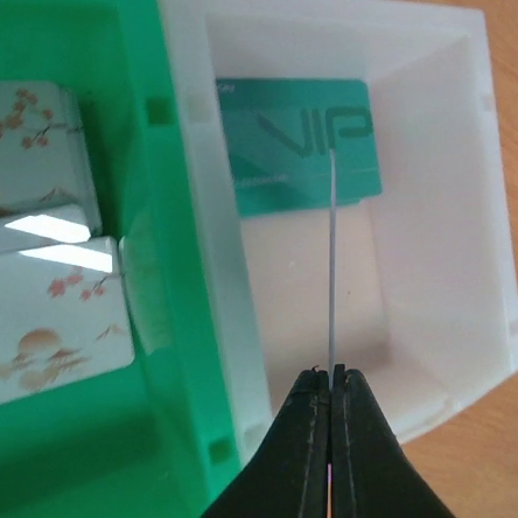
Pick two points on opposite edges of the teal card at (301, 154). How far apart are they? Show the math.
Physical size ≈ 5.4 cm
Endpoints: (292, 80), (308, 208)
Apparent size = √((308 - 292)² + (208 - 80)²) = 129 px
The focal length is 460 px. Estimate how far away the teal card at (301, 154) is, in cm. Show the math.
Distance = focal length × physical size / apparent size = 460 × 5.4 / 129 = 19.3 cm
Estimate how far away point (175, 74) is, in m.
0.12
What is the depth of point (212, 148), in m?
0.12
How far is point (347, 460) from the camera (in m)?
0.06
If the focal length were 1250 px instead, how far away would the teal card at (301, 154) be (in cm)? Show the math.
Distance = focal length × physical size / apparent size = 1250 × 5.4 / 129 = 52.3 cm
